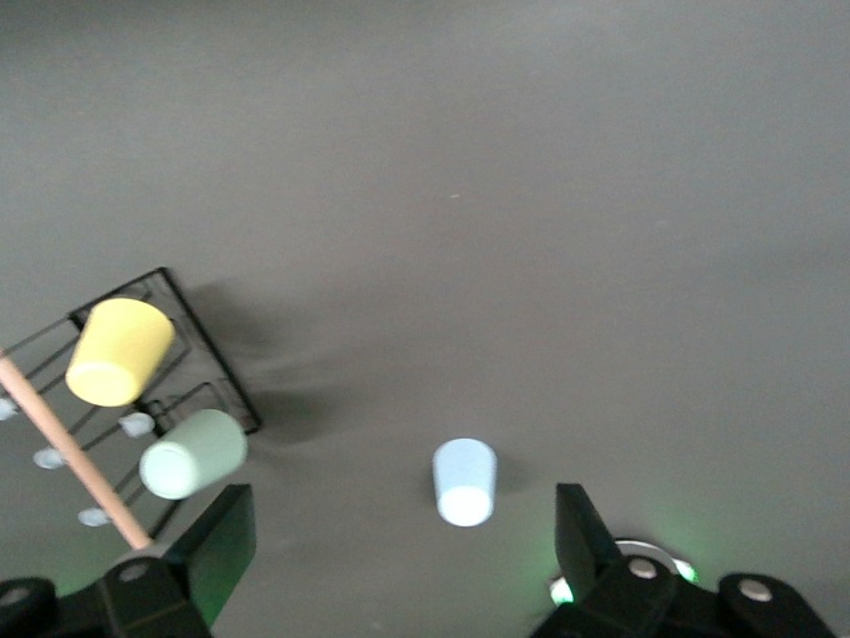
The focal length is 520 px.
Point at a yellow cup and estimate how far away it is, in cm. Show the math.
Position in the image: (128, 335)
Endpoints: (93, 403), (143, 301)
Size in pixels = sqrt((143 - 93)^2 + (403 - 301)^2) = 114 px
True size: about 11.0 cm
Depth = focal length * true size / size in pixels = 520 * 11.0 / 114 = 50.2 cm
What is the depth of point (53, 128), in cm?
52.1
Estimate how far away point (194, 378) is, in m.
0.63
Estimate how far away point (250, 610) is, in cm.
77.5
